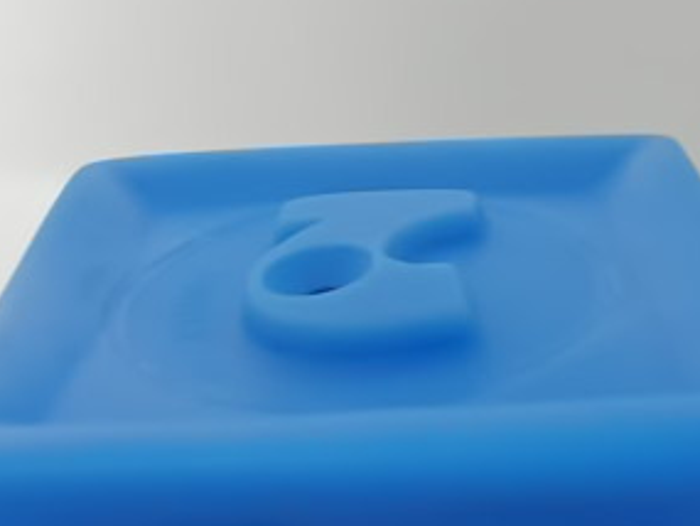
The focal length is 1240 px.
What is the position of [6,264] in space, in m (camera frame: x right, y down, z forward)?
(-0.054, 0.000, 0.199)

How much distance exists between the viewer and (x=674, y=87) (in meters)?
0.183

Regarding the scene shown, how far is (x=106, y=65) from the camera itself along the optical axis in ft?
0.612

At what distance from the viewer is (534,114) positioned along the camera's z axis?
186 millimetres

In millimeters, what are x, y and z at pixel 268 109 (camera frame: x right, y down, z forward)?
(-12, -23, 188)

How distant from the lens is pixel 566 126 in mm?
187

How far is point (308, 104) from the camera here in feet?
0.615

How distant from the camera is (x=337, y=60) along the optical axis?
0.605 feet

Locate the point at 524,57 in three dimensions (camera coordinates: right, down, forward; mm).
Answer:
(26, -31, 183)

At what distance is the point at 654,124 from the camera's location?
0.186 metres

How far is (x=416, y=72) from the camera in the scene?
185 millimetres

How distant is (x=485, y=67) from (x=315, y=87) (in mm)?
26

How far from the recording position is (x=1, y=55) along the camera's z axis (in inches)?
7.35
